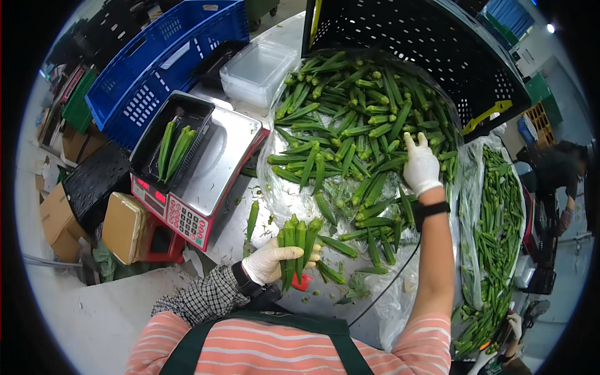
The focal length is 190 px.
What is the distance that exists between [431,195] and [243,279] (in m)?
0.361

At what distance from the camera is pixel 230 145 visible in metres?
0.359

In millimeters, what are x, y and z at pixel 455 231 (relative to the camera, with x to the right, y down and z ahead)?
(488, 139, 481)

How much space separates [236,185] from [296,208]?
156 mm

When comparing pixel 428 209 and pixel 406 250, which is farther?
pixel 406 250

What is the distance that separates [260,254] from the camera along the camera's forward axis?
29.8cm

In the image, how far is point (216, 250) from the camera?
0.410 m

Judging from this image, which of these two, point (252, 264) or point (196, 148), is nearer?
point (252, 264)

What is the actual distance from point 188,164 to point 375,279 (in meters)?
0.490

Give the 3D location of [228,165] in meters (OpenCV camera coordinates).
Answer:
(-0.152, -0.045, 0.347)

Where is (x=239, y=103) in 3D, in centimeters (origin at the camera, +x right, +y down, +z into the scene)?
(-19.9, -25.1, 49.6)

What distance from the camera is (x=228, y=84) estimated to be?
0.443 meters

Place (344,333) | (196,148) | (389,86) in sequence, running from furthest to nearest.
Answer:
(389,86)
(196,148)
(344,333)

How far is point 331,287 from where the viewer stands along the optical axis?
41.8 centimetres

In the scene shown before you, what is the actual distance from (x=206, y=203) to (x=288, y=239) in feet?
0.555

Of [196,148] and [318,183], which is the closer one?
[196,148]

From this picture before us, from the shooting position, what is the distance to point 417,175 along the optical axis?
1.040ft

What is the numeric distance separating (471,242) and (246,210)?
0.721 metres

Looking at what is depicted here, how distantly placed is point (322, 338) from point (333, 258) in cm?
23.9

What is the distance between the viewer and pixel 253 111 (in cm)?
48.9

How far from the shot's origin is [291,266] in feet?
1.021

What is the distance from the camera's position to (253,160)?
0.460m

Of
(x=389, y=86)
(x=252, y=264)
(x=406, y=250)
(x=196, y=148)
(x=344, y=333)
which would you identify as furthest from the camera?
(x=406, y=250)
